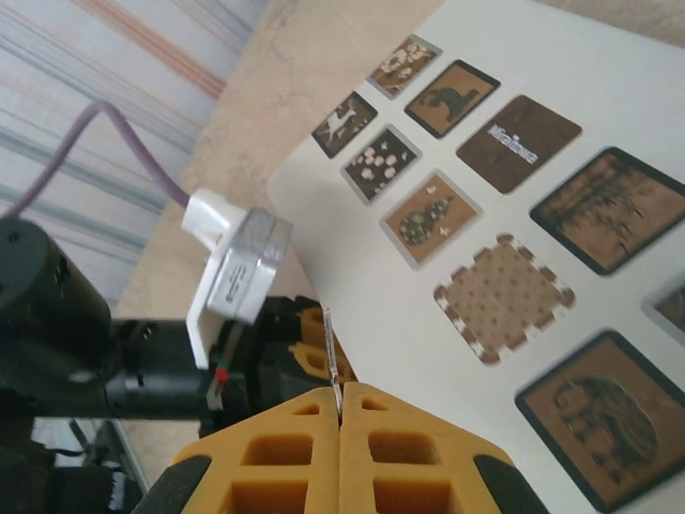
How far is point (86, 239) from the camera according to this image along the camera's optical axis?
0.662m

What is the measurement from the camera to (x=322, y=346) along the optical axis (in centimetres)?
23.7

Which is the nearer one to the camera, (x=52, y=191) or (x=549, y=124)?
(x=549, y=124)

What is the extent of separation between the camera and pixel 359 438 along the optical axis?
0.069 meters

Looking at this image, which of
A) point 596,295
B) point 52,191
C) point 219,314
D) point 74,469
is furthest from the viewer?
point 52,191

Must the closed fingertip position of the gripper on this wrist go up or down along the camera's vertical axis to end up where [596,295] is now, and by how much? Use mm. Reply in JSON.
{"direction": "up", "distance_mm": 20}

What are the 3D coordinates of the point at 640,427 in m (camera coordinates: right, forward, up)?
(0.091, 0.126, -0.052)

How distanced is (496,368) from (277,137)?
410 mm

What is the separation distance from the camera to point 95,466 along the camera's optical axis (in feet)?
1.443

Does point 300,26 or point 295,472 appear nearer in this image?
point 295,472

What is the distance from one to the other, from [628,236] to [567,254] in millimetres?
20

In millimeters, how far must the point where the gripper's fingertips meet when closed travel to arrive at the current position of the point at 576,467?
93

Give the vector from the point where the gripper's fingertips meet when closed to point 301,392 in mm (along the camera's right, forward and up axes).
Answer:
(-19, 106, -32)

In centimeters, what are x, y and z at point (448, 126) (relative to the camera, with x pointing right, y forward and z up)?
(5.6, 21.7, 6.6)

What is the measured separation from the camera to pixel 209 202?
0.207 metres

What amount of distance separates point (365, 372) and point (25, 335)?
0.482 ft

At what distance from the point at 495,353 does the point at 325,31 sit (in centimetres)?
47.4

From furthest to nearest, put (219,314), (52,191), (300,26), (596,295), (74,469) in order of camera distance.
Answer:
(52,191) > (300,26) > (74,469) > (219,314) > (596,295)

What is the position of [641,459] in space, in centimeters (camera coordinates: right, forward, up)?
(8.9, 12.4, -6.1)

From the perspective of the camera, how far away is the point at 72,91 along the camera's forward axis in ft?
1.966

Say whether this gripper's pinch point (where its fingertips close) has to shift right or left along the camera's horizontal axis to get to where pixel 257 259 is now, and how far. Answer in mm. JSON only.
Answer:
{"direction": "left", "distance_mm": 37}

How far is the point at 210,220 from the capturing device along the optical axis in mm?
204

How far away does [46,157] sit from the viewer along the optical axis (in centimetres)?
60.2

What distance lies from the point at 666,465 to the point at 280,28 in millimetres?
643

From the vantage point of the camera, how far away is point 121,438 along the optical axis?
1.625ft

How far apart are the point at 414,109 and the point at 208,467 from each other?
21.8 centimetres

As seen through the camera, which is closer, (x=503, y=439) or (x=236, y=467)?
(x=236, y=467)
